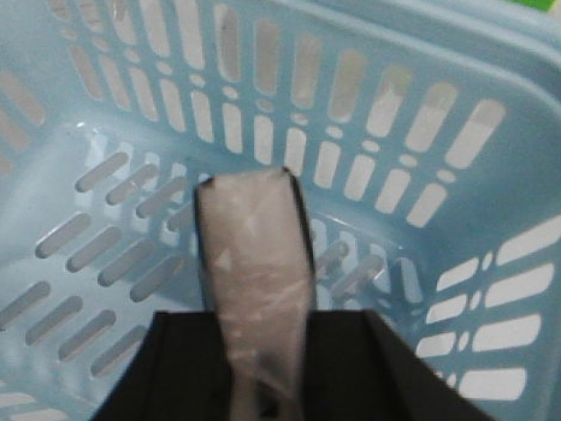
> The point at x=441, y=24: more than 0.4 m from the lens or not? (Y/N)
N.
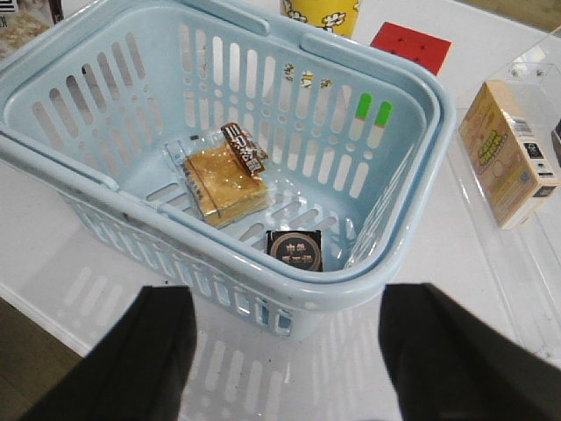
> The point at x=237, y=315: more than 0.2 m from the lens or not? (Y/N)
Y.
